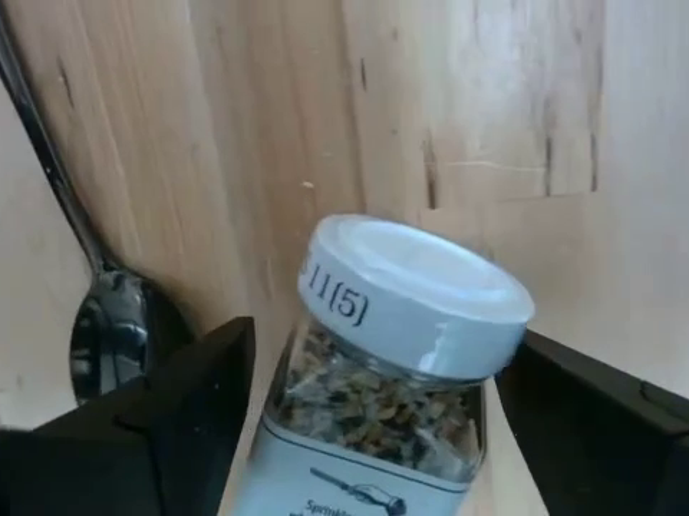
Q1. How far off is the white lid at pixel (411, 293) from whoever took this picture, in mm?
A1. 78 mm

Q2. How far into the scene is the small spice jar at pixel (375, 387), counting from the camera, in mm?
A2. 81 mm

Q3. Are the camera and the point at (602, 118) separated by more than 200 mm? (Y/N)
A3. N

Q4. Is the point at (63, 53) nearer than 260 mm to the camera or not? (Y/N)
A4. Y

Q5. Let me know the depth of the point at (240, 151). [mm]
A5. 112 mm

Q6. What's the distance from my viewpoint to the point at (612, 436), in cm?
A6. 6.7 cm

